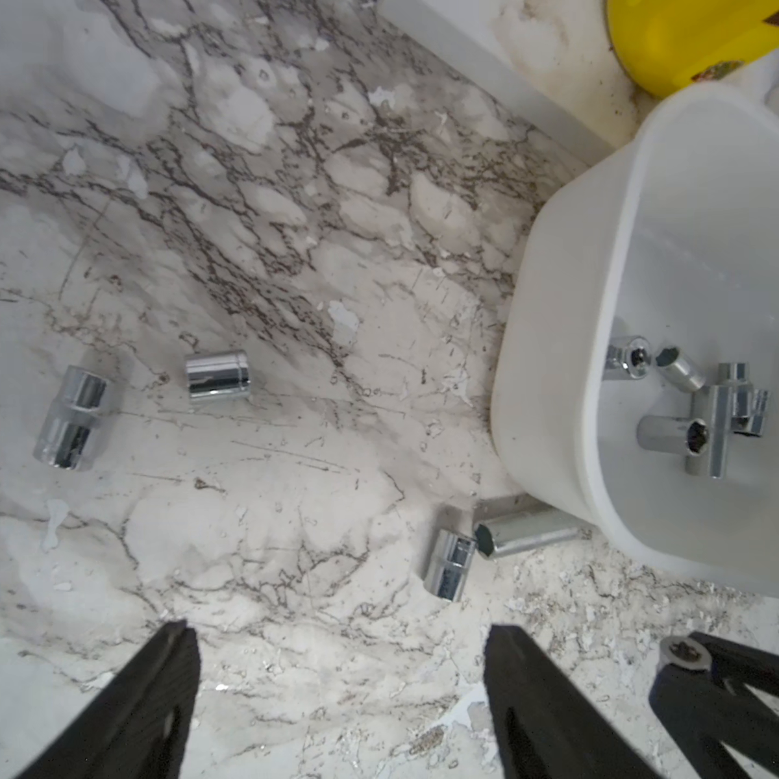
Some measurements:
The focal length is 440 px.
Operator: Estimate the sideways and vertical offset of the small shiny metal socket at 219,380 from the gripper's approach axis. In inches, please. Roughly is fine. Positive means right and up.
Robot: (-2, 1)
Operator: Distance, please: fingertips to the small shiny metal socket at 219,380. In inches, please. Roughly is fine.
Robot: 3
